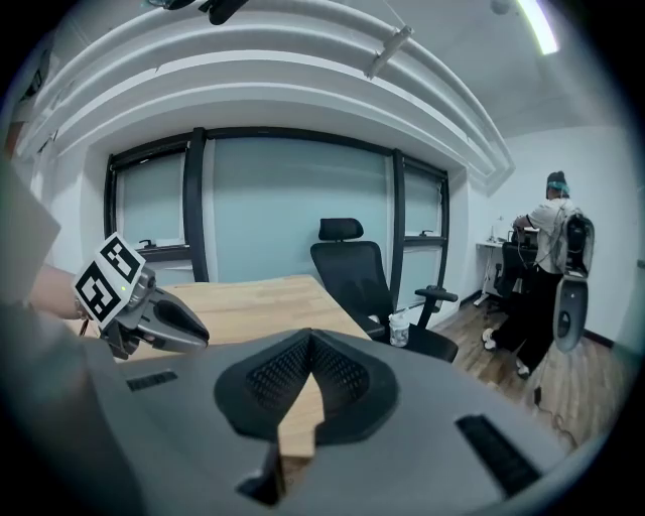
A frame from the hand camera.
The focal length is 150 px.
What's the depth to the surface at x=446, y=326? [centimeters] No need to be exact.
The depth is 158 centimeters.
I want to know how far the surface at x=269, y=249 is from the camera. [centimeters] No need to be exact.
The surface at x=269, y=249 sits about 107 centimeters away.
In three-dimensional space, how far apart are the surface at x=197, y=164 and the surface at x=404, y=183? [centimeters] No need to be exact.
It comes to 173 centimeters.
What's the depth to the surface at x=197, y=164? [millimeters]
Roughly 738 millimeters from the viewpoint.
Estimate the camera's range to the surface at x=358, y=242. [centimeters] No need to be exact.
Approximately 103 centimeters.
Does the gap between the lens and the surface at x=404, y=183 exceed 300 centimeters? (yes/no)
no
